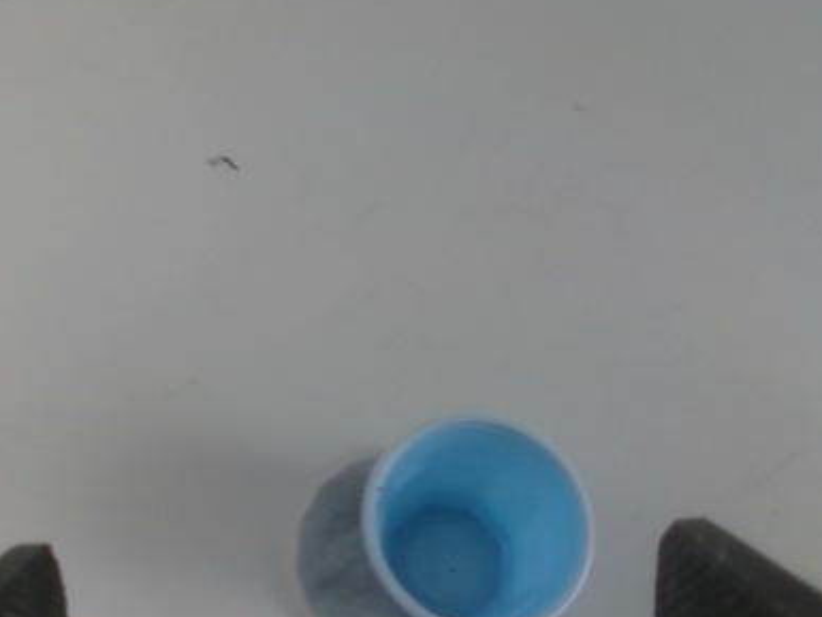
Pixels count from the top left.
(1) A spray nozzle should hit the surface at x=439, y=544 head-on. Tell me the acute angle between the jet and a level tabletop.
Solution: 87°
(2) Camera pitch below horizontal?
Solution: 61°
